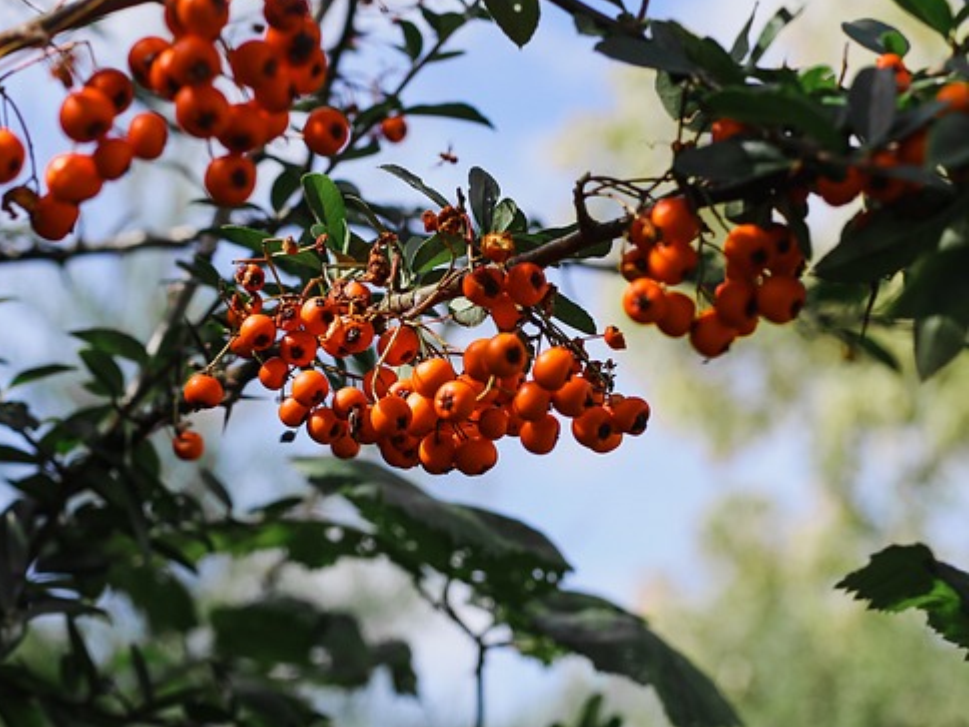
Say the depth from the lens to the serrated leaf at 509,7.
Approx. 39.0 centimeters

